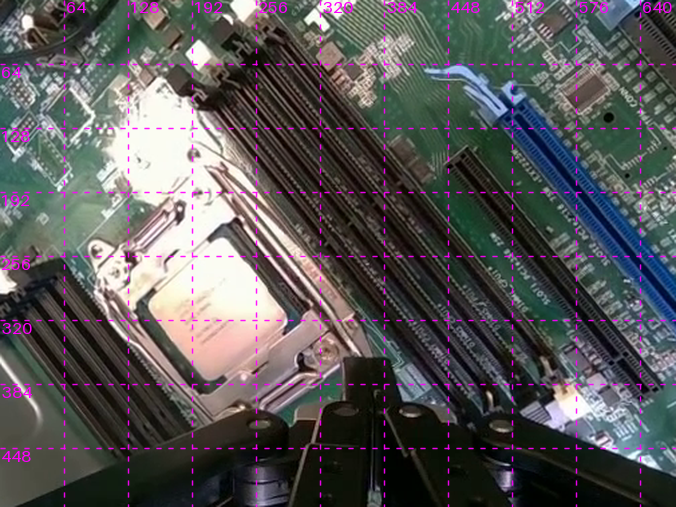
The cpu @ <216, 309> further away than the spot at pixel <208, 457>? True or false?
True.
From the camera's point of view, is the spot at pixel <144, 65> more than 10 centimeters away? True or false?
True.
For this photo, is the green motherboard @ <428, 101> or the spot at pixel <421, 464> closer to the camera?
The spot at pixel <421, 464>.
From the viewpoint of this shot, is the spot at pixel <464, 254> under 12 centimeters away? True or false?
False.
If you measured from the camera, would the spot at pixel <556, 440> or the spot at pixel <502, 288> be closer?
The spot at pixel <556, 440>.
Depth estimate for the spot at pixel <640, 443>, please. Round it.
Roughly 17 centimeters.
